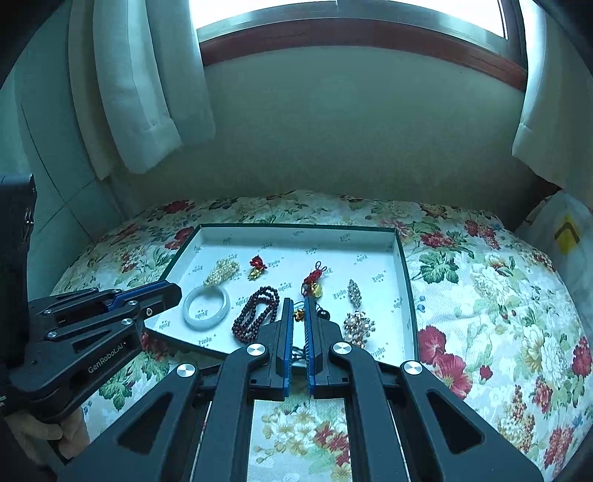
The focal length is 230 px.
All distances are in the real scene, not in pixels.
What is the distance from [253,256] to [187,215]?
0.941ft

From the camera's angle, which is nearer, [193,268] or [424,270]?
[424,270]

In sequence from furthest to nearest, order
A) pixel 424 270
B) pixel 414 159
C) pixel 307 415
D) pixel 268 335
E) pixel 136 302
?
pixel 414 159 → pixel 424 270 → pixel 307 415 → pixel 136 302 → pixel 268 335

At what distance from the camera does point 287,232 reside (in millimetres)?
358

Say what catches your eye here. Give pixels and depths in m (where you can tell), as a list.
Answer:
- small gold charm (299,315)
- beads (256,313): 0.274 m

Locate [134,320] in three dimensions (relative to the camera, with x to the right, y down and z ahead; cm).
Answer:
(-8.9, 3.9, 9.4)

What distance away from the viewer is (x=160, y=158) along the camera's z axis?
14.66 inches

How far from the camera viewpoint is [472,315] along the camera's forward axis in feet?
0.745

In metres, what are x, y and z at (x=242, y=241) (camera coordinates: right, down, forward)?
(-0.097, -0.011, 0.382)

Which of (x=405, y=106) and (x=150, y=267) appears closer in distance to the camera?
(x=150, y=267)

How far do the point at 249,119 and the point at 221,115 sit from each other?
0.073m

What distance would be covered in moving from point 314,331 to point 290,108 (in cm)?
49.3

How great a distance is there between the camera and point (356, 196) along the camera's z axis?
54.0 centimetres

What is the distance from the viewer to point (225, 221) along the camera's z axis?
46.8 centimetres

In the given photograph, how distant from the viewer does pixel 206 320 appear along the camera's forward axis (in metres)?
0.257

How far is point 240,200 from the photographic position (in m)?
0.541

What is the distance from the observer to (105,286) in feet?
1.076

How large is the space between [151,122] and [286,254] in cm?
37.4
